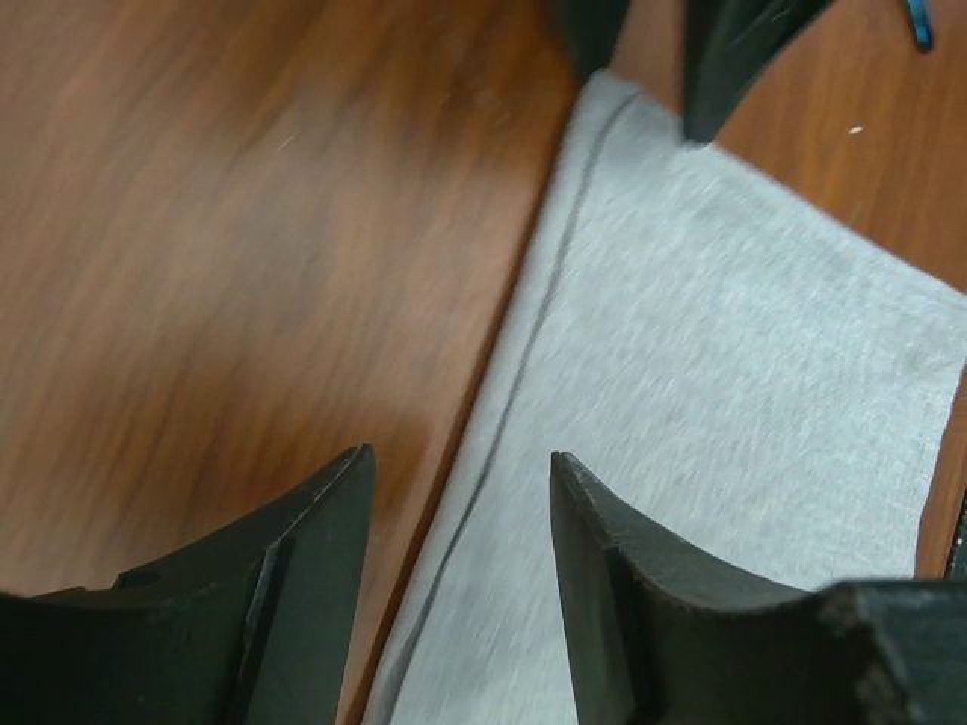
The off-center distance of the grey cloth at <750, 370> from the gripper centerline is 12 cm right.
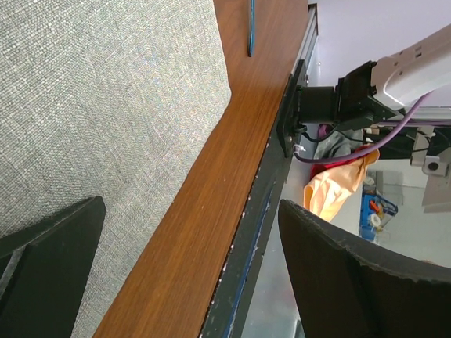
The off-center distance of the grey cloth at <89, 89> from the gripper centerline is 4 cm left.
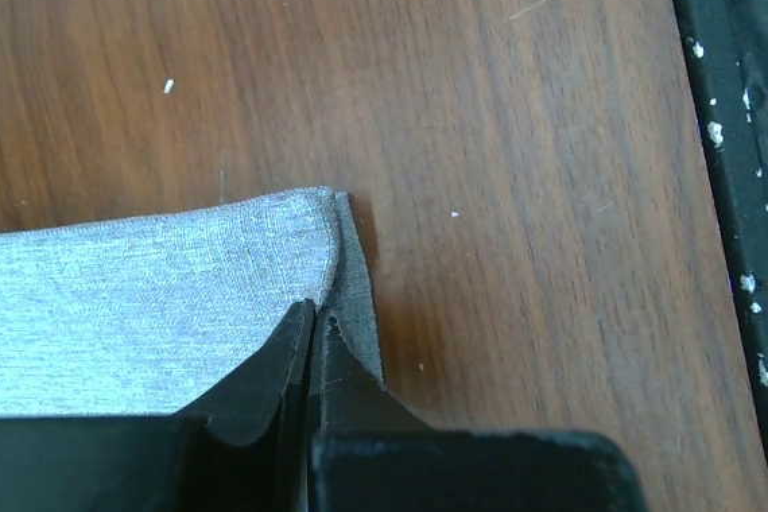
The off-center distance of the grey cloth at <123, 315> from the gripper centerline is 7 cm left.
